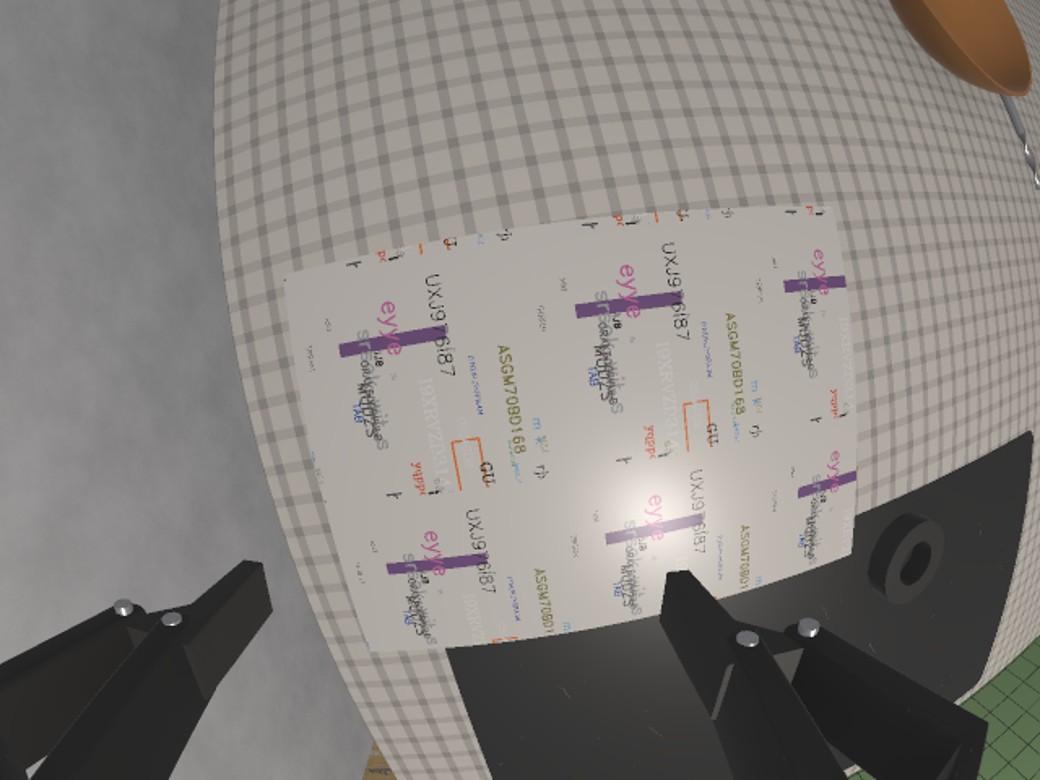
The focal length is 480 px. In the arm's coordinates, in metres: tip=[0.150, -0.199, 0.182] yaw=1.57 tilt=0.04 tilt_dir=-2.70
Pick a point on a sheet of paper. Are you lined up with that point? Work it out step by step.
Sheet of paper: pixel (579, 418)
Going straight down, the gripper lands at: (482, 475)
Error right in the picture ≈ 0.046 m
Error up in the picture ≈ 0.028 m
Picture right, in the arm's axes = (cos(yaw), sin(yaw)) = (cos(1.57), sin(1.57)) = (0.001, 1.000)
Picture up, in the arm's axes = (-sin(yaw), cos(yaw)) = (-1.000, 0.001)
Move = error right * picture right + error up * picture up = 0.046 * (0.001, 1.000) + 0.028 * (-1.000, 0.001) = (-0.028, 0.046) m
Goal = tip + move = (0.150, -0.199) + (-0.028, 0.046) = (0.122, -0.153) m
Length of the move = sqrt((-0.028)^2 + 0.046^2) = 0.054 m
Lined up (within 0.02 m)? 0.054 >= 0.02, so no
